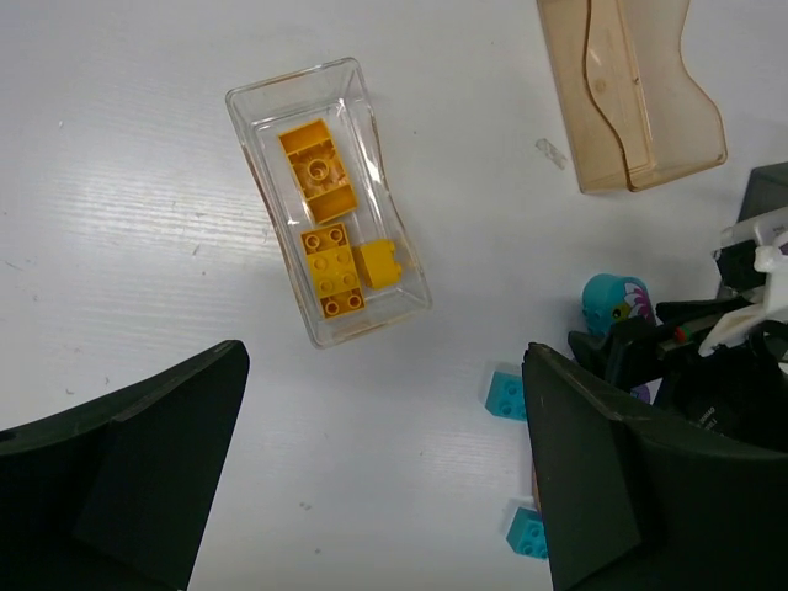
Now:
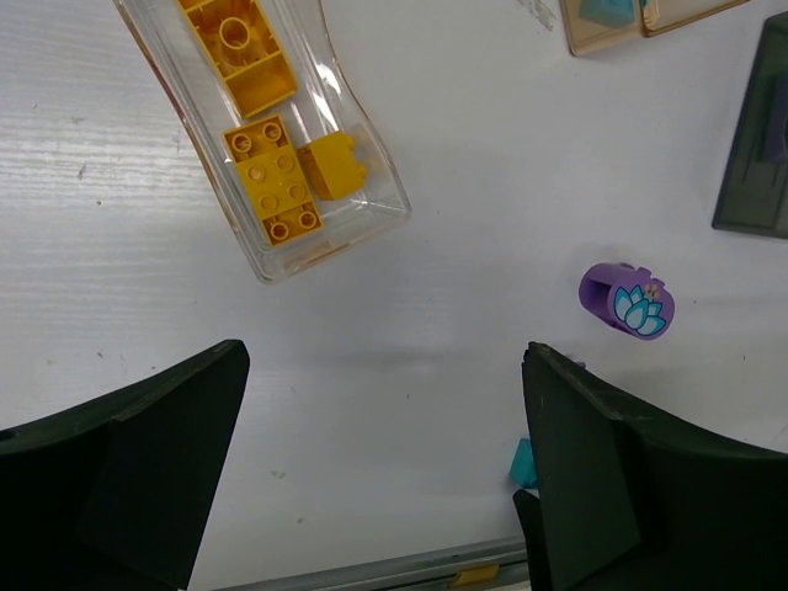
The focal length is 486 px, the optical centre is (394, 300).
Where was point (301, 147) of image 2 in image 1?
[356, 246]
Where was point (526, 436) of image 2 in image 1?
[524, 507]
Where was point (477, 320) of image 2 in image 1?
[486, 397]
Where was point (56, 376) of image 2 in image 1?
hidden
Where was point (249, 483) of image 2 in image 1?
[279, 511]
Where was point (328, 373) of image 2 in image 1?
[356, 426]
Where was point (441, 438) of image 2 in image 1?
[446, 497]
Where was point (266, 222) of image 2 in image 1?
[323, 300]
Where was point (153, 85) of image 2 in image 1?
[255, 194]
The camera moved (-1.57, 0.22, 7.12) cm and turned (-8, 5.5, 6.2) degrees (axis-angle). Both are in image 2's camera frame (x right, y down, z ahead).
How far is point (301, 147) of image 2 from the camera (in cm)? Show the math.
Same point in image 1: (356, 246)
Lens distortion: small
Corrected for the turn = (356, 246) rotated by (8, -5.5, -6.2) degrees = (297, 182)
Shift in y = 182 - 147 = 35 px
Pixels from centre = 182 - 300 = -118 px
Depth = (focal length * move down - pixels from centre * move ahead) / shift = (486 * 0.22 - (-118) * 7.12) / 35 = (106.92 - (-840.16)) / 35 = 947.08 / 35 = 27.1 cm
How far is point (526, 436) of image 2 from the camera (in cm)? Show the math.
Same point in image 1: (524, 507)
Lens distortion: small
Corrected for the turn = (524, 507) rotated by (8, -5.5, -6.2) degrees = (487, 416)
Shift in x = 487 - 526 = -39 px
Pixels from centre = 487 - 394 = 93 px
Depth = (focal length * move right - pixels from centre * move ahead) / shift = (486 * (-1.57) - 93 * 7.12) / (-39) = (-763.02 - 662.16) / (-39) = -1425.18 / (-39) = 36.5 cm
